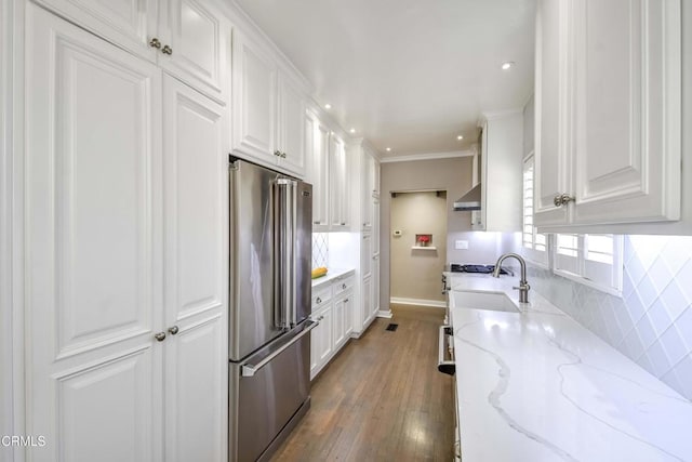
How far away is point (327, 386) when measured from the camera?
2590 mm

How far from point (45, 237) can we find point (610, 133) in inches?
57.2

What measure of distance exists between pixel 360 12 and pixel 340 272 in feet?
8.01

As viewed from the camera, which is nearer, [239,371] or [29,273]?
[29,273]

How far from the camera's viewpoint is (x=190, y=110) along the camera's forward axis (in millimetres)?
1247

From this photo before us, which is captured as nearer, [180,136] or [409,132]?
[180,136]

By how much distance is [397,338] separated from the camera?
3.79 meters

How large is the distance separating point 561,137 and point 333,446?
2096mm

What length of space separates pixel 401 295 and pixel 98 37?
5247 millimetres

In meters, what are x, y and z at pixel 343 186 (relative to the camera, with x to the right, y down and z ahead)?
(-0.03, -0.51, 3.29)

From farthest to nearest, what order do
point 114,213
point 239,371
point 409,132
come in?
point 409,132 > point 239,371 > point 114,213

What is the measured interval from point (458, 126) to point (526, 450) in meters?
3.12

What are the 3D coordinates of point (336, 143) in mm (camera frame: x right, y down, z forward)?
(-101, -965, 3158)

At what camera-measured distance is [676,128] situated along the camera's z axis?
1.50ft

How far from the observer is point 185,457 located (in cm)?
123

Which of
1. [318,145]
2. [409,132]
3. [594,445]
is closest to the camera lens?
[594,445]

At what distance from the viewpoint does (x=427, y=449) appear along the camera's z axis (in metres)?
1.85

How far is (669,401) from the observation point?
2.63 feet

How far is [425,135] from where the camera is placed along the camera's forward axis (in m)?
3.48

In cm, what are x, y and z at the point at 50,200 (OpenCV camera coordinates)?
(-82, -8, 80)

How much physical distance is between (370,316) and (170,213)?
3423mm

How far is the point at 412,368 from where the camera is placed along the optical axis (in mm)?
2953

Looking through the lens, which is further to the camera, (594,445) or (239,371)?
(239,371)
